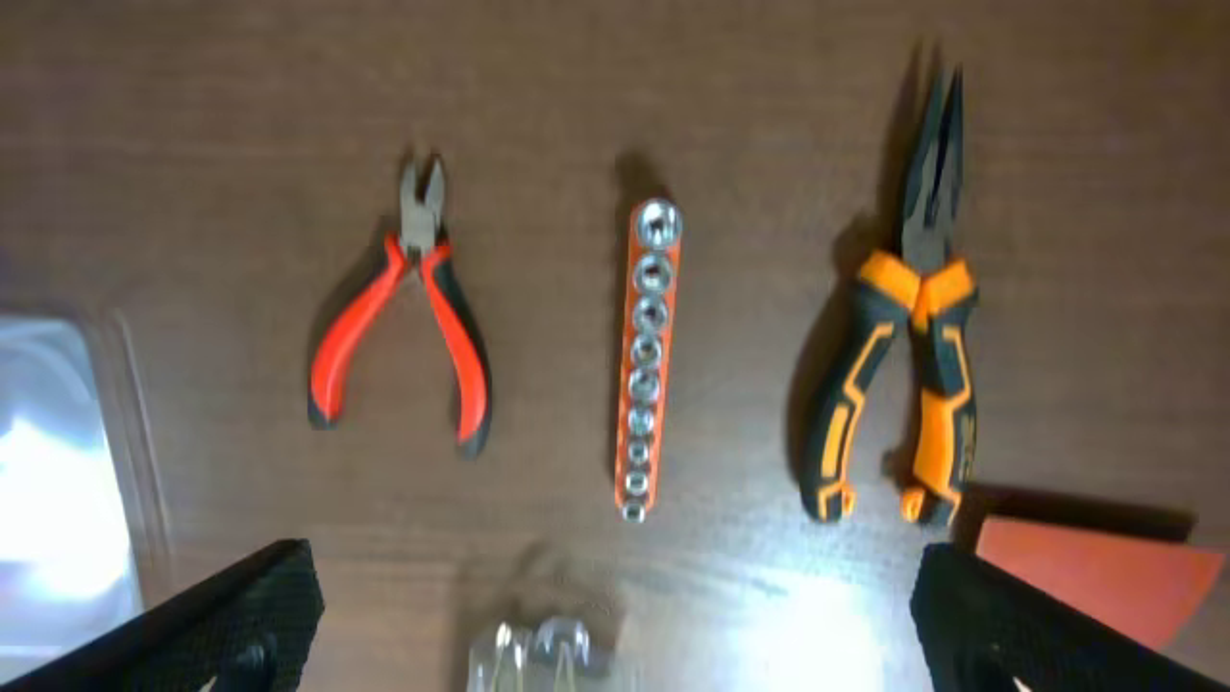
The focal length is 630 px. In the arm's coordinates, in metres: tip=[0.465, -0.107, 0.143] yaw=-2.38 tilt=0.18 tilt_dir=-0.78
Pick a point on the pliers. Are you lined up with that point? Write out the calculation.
Pliers: pixel (416, 247)
Where the gripper would land: (613, 337)
Gap right in the image ≈ -0.072 m
Gap up in the image ≈ 0.035 m
Image right, in the arm's axes = (cos(yaw), sin(yaw)) = (cos(-2.38), sin(-2.38)) = (-0.724, -0.690)
Image up, in the arm's axes = (-sin(yaw), cos(yaw)) = (0.690, -0.724)
Move = gap right · image right + gap up · image up = -0.072 · (-0.724, -0.690) + 0.035 · (0.690, -0.724) = (0.076, 0.024) m
New position = tip + move = (0.465, -0.107) + (0.076, 0.024) = (0.541, -0.083) m
Length of the move = √(0.076² + 0.024²) = 0.080 m
Lined up (within 0.02 m)? 0.080 ≥ 0.02, so no
